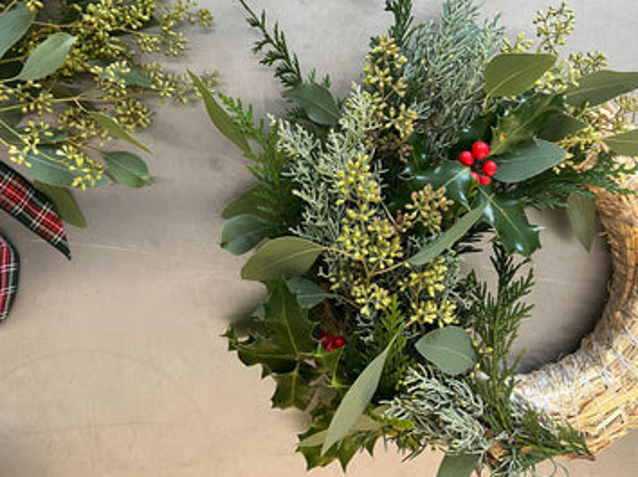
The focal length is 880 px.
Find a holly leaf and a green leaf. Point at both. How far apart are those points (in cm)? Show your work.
Holly leaf: pixel (276, 333), depth ~ 58.5 cm
Green leaf: pixel (355, 400), depth ~ 56.1 cm
Difference in the image plane ~ 6.5 cm
Depth difference = 58.5 - 56.1 = 2.4 cm
Straight-line distance = sqrt(difference in the image plane**2 + depth difference**2) = sqrt(6.5**2 + 2.4**2) = 6.9 cm
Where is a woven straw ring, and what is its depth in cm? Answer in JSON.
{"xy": [631, 310], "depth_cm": 68.2}
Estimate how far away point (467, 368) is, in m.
0.61
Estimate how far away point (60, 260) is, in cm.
70.1
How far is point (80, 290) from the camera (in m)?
0.70
